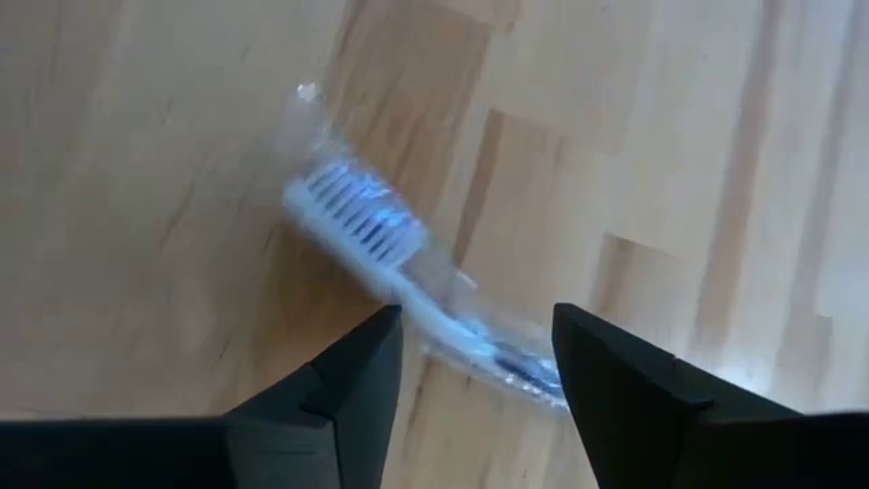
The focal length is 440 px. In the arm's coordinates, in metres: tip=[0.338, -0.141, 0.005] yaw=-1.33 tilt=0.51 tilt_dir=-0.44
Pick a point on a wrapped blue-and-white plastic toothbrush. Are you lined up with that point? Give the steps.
Wrapped blue-and-white plastic toothbrush: at (406, 302)
Spot straight below the gripper: (477, 316)
Offset right in the picture ≈ -0.020 m
Offset up in the picture ≈ 0.005 m
Picture right, in the arm's axes = (cos(yaw), sin(yaw)) = (cos(-1.33), sin(-1.33)) = (0.238, -0.971)
Picture up, in the arm's axes = (-sin(yaw), cos(yaw)) = (0.971, 0.238)
Move = offset right × picture right + offset up × picture up = -0.020 × (0.238, -0.971) + 0.005 × (0.971, 0.238) = (0.000, 0.021) m
New position = tip + move = (0.338, -0.141) + (0.000, 0.021) = (0.338, -0.120) m
Distance to move = √(0.000² + 0.021²) = 0.021 m
Lined up (within 0.02 m)? 0.021 ≥ 0.02, so no
